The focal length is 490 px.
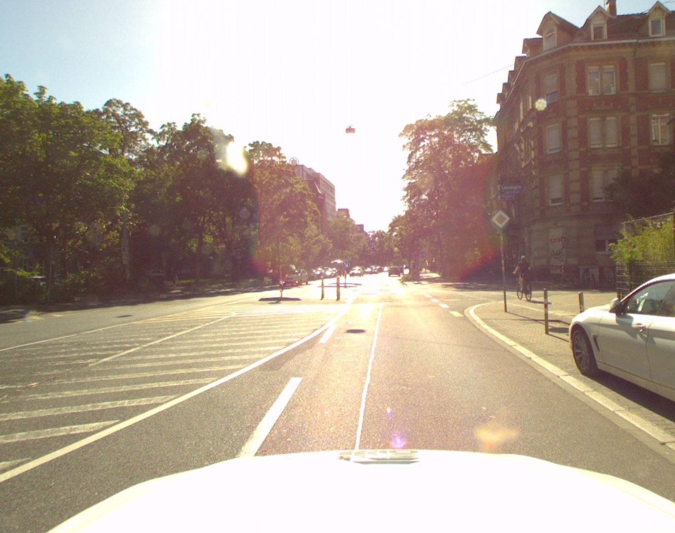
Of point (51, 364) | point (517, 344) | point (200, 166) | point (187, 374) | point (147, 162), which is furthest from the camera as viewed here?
point (200, 166)

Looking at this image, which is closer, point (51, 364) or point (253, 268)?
point (51, 364)

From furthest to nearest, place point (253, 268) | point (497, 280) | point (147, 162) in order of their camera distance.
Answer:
point (253, 268) → point (147, 162) → point (497, 280)

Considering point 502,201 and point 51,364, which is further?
point 502,201

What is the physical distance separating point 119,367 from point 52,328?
817 centimetres

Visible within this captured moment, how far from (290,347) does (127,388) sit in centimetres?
337

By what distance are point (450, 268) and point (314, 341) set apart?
36.0m

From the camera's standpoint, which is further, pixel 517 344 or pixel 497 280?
pixel 497 280

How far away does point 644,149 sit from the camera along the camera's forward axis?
102 feet

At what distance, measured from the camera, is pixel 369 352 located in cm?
857

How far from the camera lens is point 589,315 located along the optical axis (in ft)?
20.7

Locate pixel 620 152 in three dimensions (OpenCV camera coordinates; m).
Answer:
(18.66, -7.44, 31.20)

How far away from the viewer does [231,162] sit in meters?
45.0

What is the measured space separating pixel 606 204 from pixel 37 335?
3180cm

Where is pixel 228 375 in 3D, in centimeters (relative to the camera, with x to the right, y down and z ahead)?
(-149, 149, 701)

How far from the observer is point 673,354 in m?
4.43

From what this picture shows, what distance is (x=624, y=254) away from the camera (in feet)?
47.8

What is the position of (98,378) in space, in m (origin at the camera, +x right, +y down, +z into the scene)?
(-3.23, 1.51, 7.01)

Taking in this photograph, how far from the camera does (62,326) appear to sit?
1519cm

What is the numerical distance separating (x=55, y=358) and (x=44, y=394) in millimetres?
2663

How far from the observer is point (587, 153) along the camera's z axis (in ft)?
104

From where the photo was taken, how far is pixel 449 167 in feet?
185

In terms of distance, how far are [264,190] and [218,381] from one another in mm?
42951
